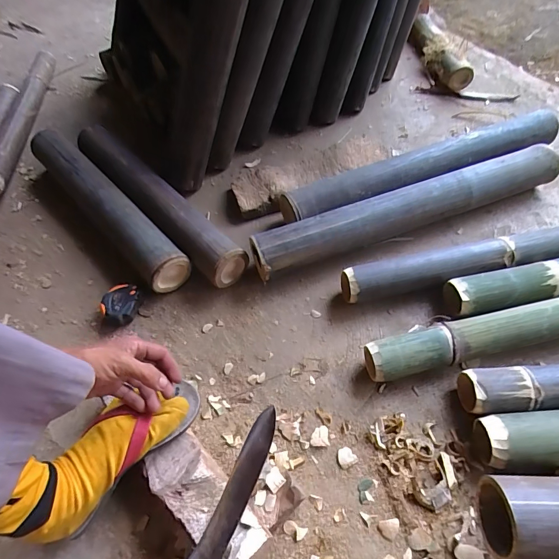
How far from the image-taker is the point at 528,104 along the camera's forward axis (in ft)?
2.74

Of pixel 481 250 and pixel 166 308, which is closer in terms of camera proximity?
pixel 481 250

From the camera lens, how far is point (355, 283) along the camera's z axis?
1.918 ft

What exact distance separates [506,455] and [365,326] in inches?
9.77

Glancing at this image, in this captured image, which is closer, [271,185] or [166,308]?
[166,308]

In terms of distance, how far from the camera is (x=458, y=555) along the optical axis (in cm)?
44.4

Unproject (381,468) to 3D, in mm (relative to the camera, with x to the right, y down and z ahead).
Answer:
(134, 249, 498)

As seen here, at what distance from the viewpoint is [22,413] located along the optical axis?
1.047ft

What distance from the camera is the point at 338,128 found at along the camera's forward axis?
32.89 inches

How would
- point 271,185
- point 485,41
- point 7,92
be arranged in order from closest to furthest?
point 271,185
point 7,92
point 485,41

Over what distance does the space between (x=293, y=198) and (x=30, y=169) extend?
644 mm

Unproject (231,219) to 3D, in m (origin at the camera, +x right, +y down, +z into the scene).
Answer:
(-0.095, -0.119, 0.748)

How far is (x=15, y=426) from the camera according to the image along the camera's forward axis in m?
0.32

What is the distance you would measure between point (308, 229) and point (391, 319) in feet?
0.66

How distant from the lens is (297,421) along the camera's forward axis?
537 millimetres

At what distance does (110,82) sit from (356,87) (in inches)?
30.59

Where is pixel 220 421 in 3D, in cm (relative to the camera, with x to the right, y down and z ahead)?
(-8.5, 20.5, 54.5)

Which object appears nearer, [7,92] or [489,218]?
[489,218]

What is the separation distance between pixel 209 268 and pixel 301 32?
38.7cm

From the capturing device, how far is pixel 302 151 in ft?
2.77

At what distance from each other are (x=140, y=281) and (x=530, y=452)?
623 millimetres

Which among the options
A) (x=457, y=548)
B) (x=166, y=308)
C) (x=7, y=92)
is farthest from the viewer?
(x=7, y=92)

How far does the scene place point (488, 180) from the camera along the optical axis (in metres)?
0.65
